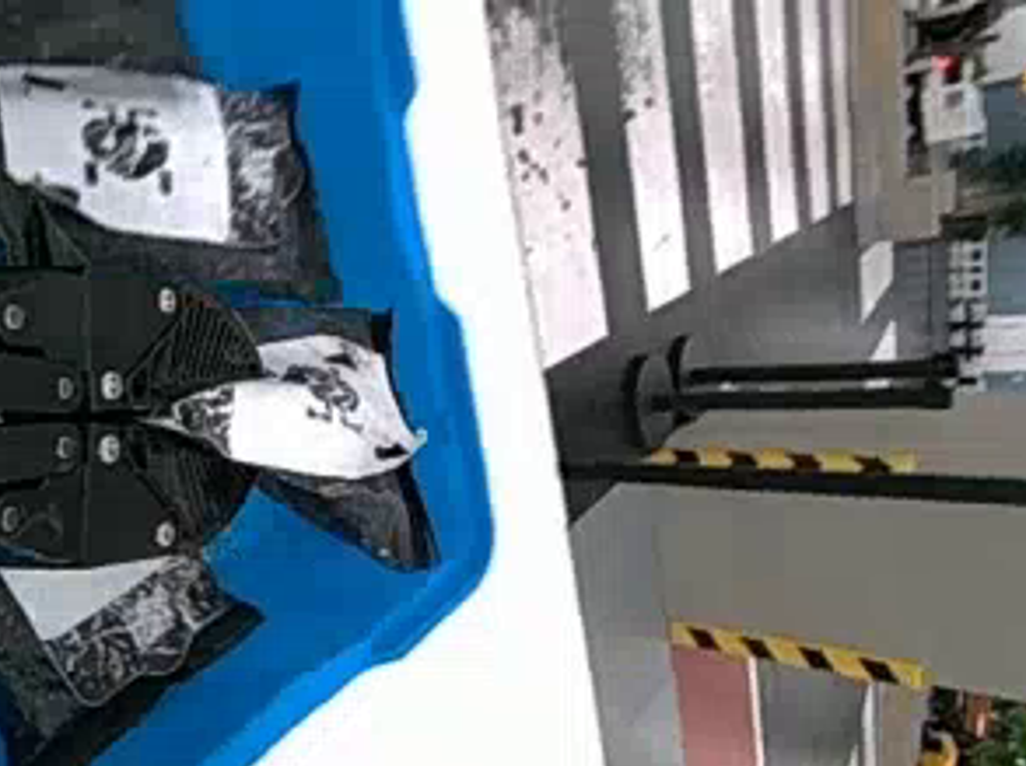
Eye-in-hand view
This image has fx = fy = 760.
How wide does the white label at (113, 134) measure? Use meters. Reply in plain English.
The real-world width of the white label at (113, 134) is close to 0.066 m.
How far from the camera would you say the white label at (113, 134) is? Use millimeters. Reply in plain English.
The range from the camera to the white label at (113, 134) is 229 mm.
